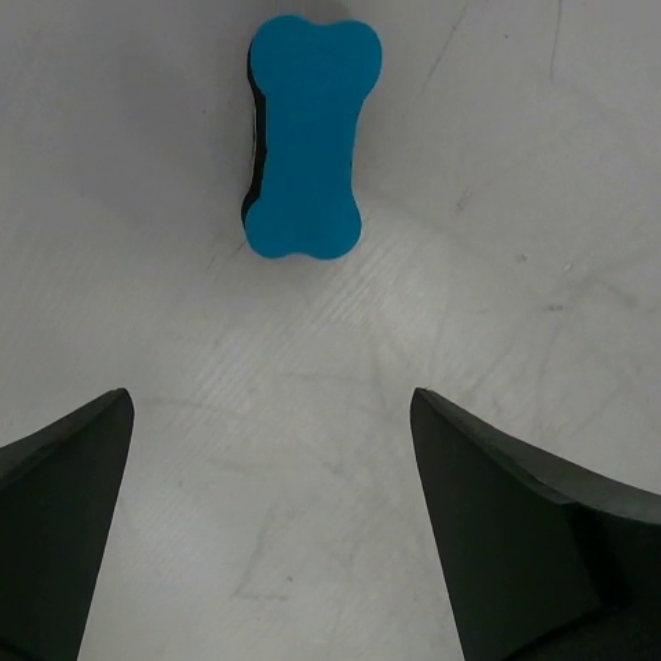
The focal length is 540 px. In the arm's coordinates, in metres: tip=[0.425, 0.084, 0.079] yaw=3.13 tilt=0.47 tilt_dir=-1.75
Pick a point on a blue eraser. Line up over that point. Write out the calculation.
Blue eraser: at (314, 75)
Going straight down, the gripper lands at: (257, 312)
Gap right in the image: about 0.017 m
Gap up in the image: about 0.082 m
Image right, in the arm's axes = (cos(yaw), sin(yaw)) = (cos(3.13), sin(3.13)) = (-1.000, 0.012)
Image up, in the arm's axes = (-sin(yaw), cos(yaw)) = (-0.012, -1.000)
Move = gap right * image right + gap up * image up = 0.017 * (-1.000, 0.012) + 0.082 * (-0.012, -1.000) = (-0.018, -0.082) m
Goal = tip + move = (0.425, 0.084) + (-0.018, -0.082) = (0.407, 0.002) m
Distance to move = sqrt((-0.018)^2 + (-0.082)^2) = 0.084 m
Lined up before the move (within 0.02 m)? 0.084 >= 0.02, so no
